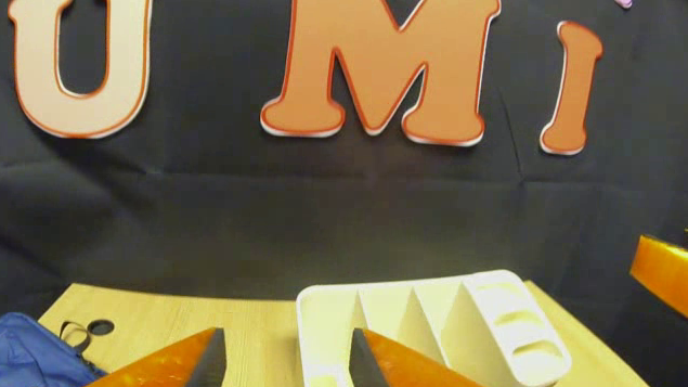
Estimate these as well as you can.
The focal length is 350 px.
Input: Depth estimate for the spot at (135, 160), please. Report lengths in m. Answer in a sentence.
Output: In camera coordinates, the spot at (135, 160) has a depth of 0.478 m.
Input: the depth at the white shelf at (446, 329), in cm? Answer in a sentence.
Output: The camera is separated from the white shelf at (446, 329) by 50.4 cm.
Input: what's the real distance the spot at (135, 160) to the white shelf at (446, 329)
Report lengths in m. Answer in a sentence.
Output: The distance separating the spot at (135, 160) and the white shelf at (446, 329) is roughly 0.586 m.
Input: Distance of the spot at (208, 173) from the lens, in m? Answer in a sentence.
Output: Along the camera's viewing axis, the spot at (208, 173) is 0.508 m out.
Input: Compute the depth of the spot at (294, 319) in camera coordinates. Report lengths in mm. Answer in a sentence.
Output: The spot at (294, 319) has a depth from the camera of 621 mm.
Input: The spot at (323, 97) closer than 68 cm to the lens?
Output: yep
